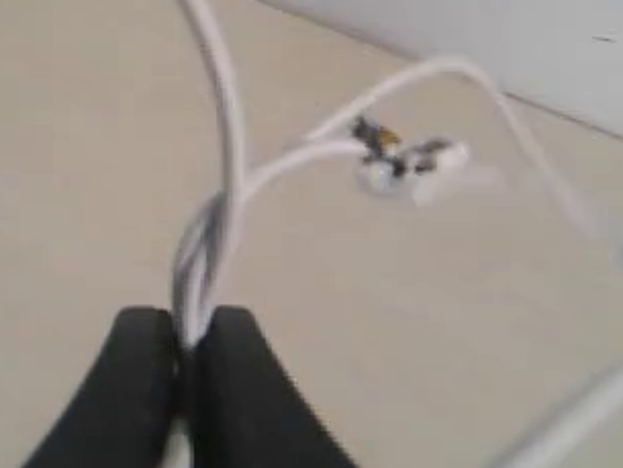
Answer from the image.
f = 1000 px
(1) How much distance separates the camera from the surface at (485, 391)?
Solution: Somewhere near 36.9 cm.
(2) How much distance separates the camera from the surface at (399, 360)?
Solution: Somewhere near 37.1 cm.
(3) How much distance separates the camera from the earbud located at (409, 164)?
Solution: Somewhere near 42.4 cm.
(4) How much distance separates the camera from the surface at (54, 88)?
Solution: Somewhere near 43.2 cm.
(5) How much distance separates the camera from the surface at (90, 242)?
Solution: Somewhere near 38.2 cm.
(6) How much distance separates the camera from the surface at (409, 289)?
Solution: Somewhere near 39.1 cm.
